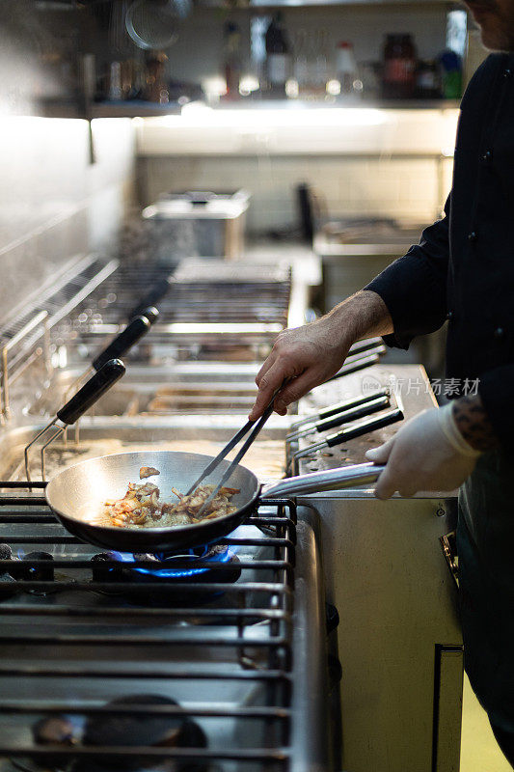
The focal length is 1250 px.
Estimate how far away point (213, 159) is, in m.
4.780
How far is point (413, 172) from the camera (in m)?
4.720
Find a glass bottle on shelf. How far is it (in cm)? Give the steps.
Location: (277, 58)
Edge pixels: (278, 13), (278, 97)
Size in the image = 97 - 13 = 84 px
Physical size: about 29.5 cm
Depth = focal length * physical size / size in the image = 1250 * 29.5 / 84 = 439.0 cm
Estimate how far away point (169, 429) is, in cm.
222.9
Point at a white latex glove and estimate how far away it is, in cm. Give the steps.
Location: (424, 455)
Edge pixels: (378, 479), (463, 437)
Size in the image = sqrt((463 - 378)^2 + (479 - 437)^2) = 95 px
Physical size: about 12.0 cm
Depth = focal length * physical size / size in the image = 1250 * 12.0 / 95 = 157.9 cm
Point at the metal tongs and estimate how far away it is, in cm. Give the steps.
Location: (229, 447)
Edge pixels: (197, 516), (284, 382)
Size in the image = sqrt((284 - 197)^2 + (516 - 382)^2) = 160 px
Physical size: about 22.7 cm
Depth = focal length * physical size / size in the image = 1250 * 22.7 / 160 = 177.3 cm
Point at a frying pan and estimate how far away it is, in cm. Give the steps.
Location: (178, 474)
Edge pixels: (48, 503), (375, 480)
Size in the image = sqrt((375 - 48)^2 + (503 - 480)^2) = 328 px
Physical size: about 44.8 cm
Depth = focal length * physical size / size in the image = 1250 * 44.8 / 328 = 170.7 cm
